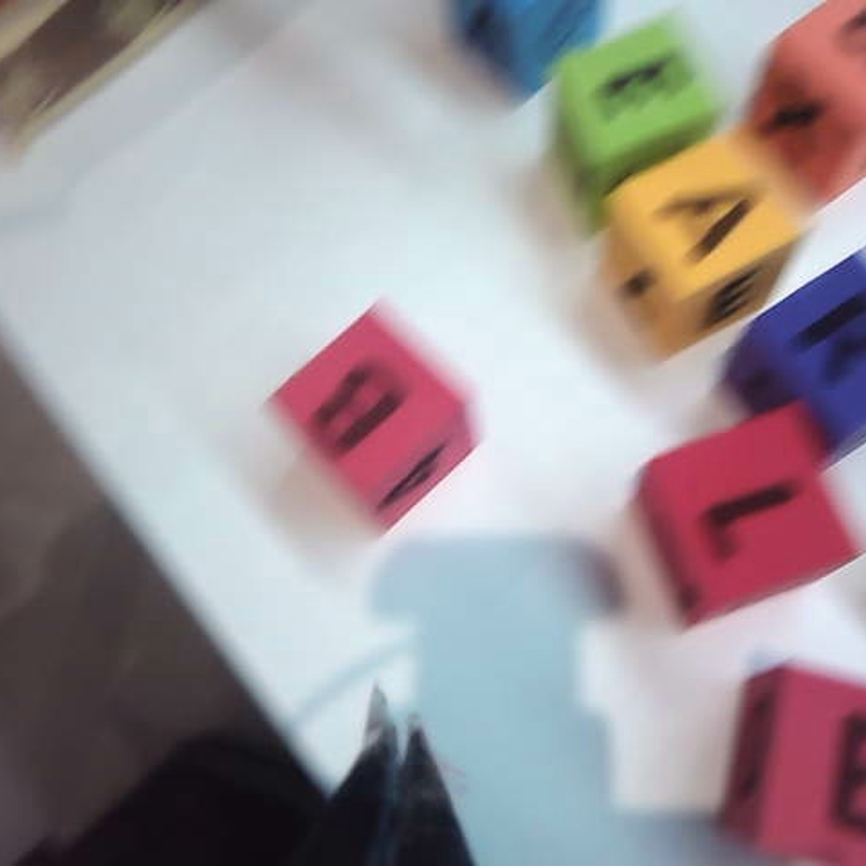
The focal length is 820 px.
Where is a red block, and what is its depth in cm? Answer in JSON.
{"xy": [383, 419], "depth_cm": 27.6}
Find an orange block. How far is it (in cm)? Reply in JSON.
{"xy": [856, 76], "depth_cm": 30.2}
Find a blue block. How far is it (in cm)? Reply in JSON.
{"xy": [839, 347], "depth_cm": 27.1}
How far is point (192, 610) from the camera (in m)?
1.07
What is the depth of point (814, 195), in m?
0.34
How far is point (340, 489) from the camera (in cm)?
32.1
